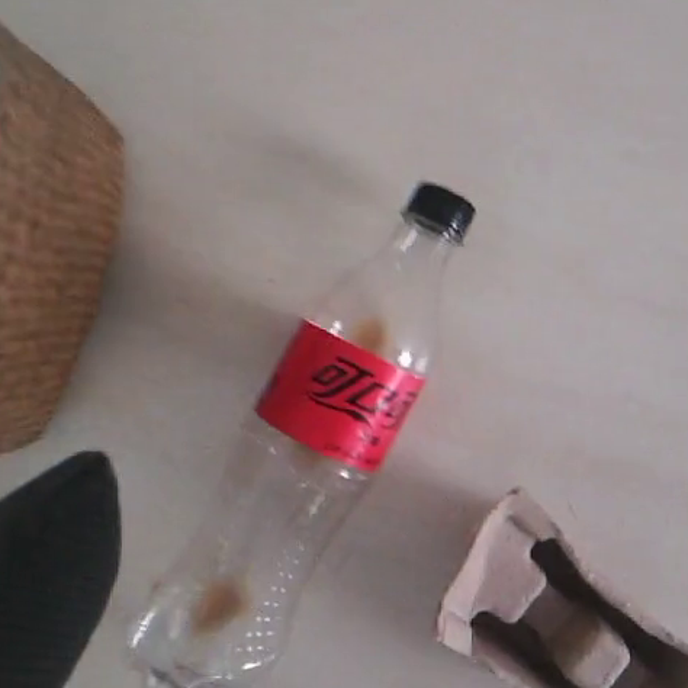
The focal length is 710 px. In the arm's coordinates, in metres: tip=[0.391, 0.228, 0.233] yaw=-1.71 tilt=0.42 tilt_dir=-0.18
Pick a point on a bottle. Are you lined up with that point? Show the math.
Bottle: pixel (336, 401)
Going straight down, the gripper lands at: (404, 412)
Error right in the image ~ -0.028 m
Error up in the image ~ 0.005 m
Image right, in the arm's axes = (cos(yaw), sin(yaw)) = (cos(-1.71), sin(-1.71)) = (-0.139, -0.990)
Image up, in the arm's axes = (-sin(yaw), cos(yaw)) = (0.990, -0.139)
Move = error right * image right + error up * image up = -0.028 * (-0.139, -0.990) + 0.005 * (0.990, -0.139) = (0.009, 0.027) m
Goal = tip + move = (0.391, 0.228) + (0.009, 0.027) = (0.400, 0.255) m
Distance to move = sqrt(0.009**2 + 0.027**2) = 0.028 m
Lined up (within 0.02 m)? 0.028 >= 0.02, so no
